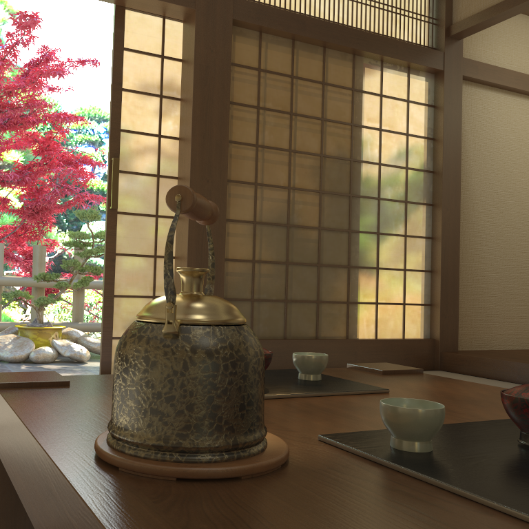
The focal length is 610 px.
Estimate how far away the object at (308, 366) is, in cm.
127.6
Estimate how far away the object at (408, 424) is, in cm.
72.6
